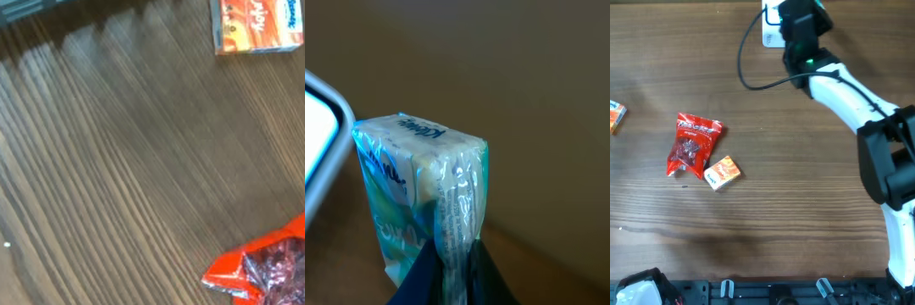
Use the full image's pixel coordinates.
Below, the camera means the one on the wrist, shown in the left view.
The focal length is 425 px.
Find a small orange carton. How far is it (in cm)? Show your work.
Position in the image: (256, 20)
Edges: (213, 20), (302, 18)
Size in pixels = sqrt((302 - 213)**2 + (20 - 18)**2) = 89 px
True size ~ 7.7 cm
Depth = focal length * true size / size in pixels = 425 * 7.7 / 89 = 36.8 cm
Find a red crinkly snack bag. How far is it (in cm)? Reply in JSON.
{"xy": [304, 271], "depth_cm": 34.5}
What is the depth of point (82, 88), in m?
0.348
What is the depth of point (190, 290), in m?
0.368
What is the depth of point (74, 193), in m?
0.347
